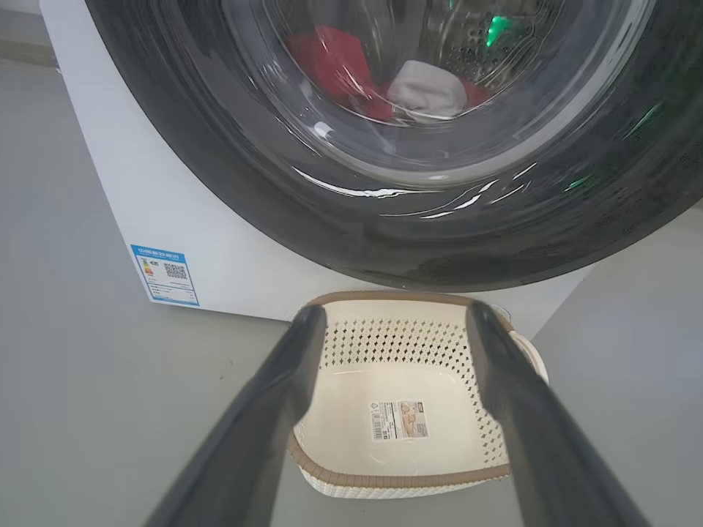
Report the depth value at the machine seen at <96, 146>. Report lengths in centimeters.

Around 38.5cm.

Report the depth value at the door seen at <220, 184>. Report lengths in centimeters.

Around 34.9cm.

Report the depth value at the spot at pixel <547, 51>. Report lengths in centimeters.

Around 29.4cm.

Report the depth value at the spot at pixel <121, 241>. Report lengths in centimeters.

Around 64.9cm.

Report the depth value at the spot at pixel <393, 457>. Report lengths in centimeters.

Around 44.5cm.

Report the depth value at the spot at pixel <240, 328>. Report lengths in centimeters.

Around 56.4cm.

